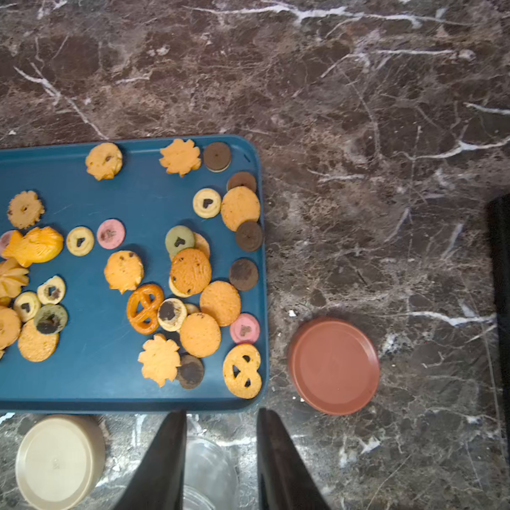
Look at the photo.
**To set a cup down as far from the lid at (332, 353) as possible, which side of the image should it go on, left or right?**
left

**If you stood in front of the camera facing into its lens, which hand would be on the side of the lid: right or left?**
left

